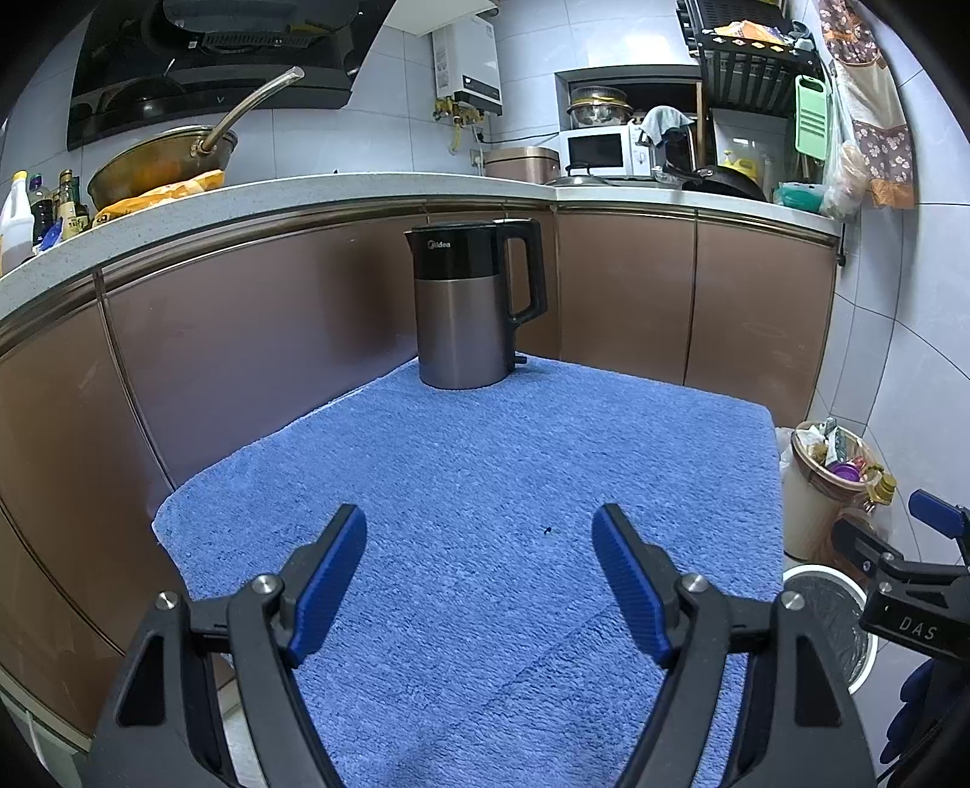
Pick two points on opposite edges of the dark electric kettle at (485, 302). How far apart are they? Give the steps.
Physical size ≈ 19.2 cm
Opposite edges: (416, 309), (546, 297)
Apparent size = √((546 − 416)² + (309 − 297)²) = 131 px
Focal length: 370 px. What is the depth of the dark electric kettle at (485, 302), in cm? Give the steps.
Distance = focal length × physical size ÷ apparent size = 370 × 19.2 ÷ 131 = 54.2 cm
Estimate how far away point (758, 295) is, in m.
0.813
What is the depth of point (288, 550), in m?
0.284
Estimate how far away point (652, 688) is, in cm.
15.7
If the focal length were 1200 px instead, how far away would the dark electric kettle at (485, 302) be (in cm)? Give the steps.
Distance = focal length × physical size ÷ apparent size = 1200 × 19.2 ÷ 131 = 175.9 cm
